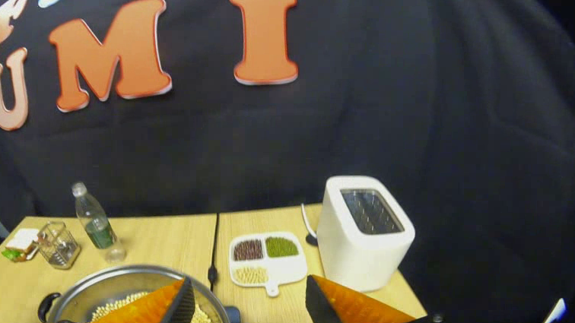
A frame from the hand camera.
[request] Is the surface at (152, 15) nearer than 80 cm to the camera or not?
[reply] Yep.
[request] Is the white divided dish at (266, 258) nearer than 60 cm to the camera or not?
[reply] Yep.
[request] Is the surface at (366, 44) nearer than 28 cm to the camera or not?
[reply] Nope.
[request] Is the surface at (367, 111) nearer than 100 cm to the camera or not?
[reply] Yep.
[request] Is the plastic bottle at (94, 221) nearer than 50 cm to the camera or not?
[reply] Yep.
